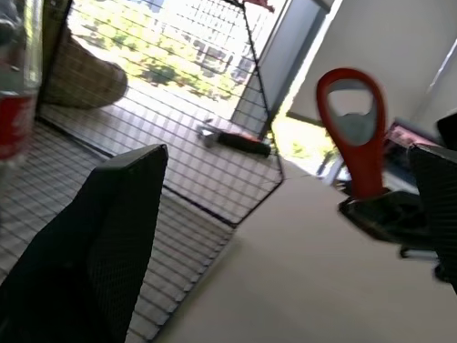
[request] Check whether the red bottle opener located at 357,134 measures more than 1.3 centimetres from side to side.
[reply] Yes
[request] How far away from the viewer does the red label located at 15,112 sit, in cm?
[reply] About 16.4 centimetres
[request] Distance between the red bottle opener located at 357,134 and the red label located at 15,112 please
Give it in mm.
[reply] About 166 millimetres
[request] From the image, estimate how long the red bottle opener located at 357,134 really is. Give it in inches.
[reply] About 2.7 inches
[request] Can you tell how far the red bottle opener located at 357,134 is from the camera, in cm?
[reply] About 18.6 centimetres
